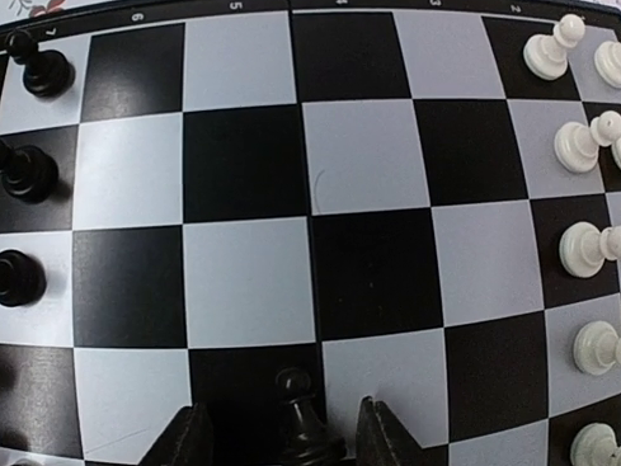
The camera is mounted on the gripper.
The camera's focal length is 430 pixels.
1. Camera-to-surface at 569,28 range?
approx. 10.2 centimeters
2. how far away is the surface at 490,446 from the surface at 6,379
approx. 13.4 centimeters
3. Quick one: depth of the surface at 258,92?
approx. 11.4 centimeters
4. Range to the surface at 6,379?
approx. 9.6 centimeters
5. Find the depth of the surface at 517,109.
approx. 11.9 centimeters
